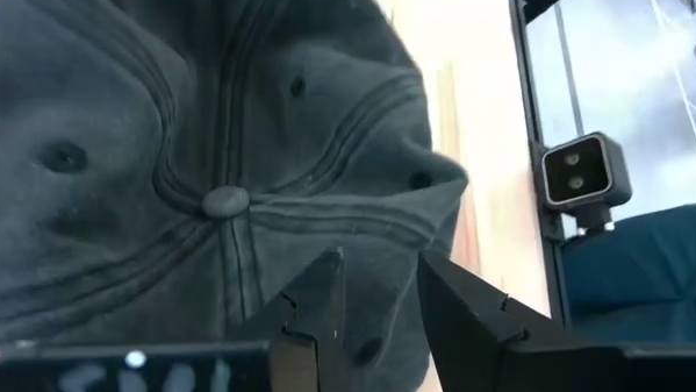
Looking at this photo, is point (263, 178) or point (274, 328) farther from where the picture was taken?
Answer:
point (263, 178)
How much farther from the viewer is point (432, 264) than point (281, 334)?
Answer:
1.3 in
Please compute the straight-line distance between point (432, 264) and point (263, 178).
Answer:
4.3 in
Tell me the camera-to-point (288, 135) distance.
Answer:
7.3 in
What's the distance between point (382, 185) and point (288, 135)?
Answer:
2.0 in
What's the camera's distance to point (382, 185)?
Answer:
7.1 in
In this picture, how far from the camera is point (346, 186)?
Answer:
7.1 in
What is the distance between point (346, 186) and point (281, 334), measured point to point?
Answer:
4.9 in
